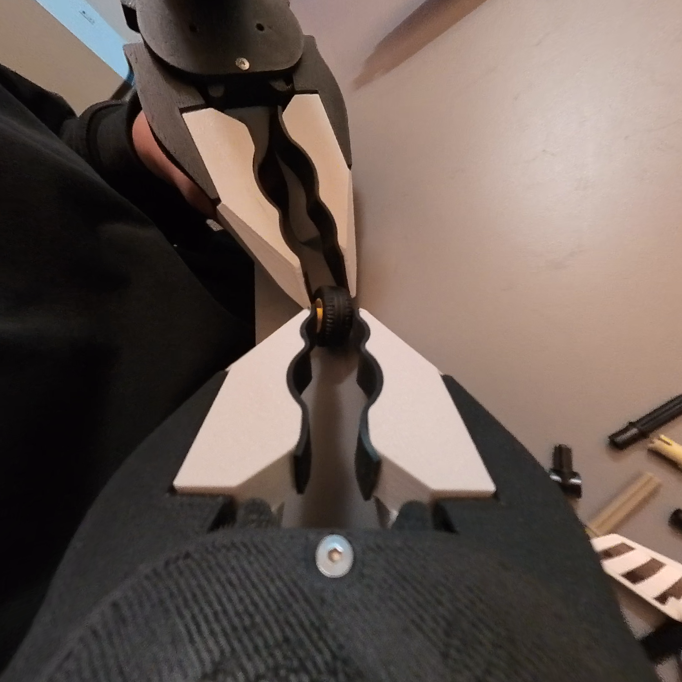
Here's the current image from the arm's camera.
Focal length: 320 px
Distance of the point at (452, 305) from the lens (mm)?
About 141mm
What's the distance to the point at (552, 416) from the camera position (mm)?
About 112mm
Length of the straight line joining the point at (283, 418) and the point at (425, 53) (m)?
About 0.235m
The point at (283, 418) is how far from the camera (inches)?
About 3.1in
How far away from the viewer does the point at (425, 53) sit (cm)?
About 19.2cm
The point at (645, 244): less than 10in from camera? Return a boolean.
True
